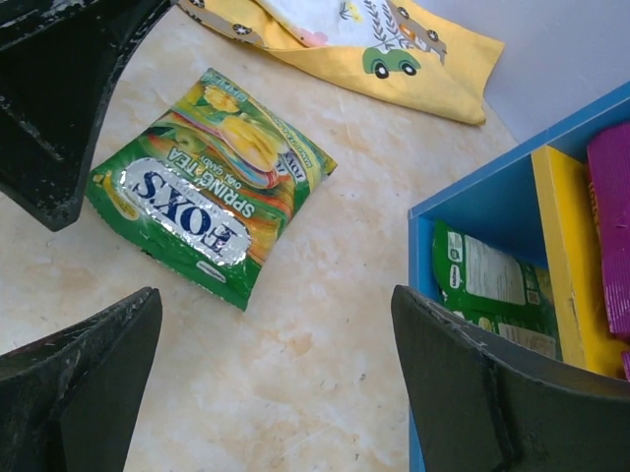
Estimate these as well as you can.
More than 900 mm between the camera and point (317, 93)?
nope
More than 200 mm between the camera and the green bag at (481, 285)?
yep
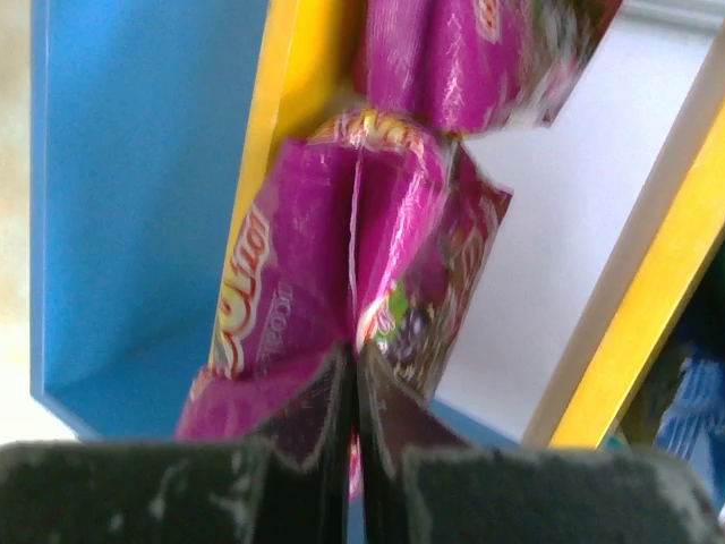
More than 200 mm between the camera and the glossy purple candy bag at (308, 261)?
nope
More than 300 mm between the camera and point (701, 339)?
nope
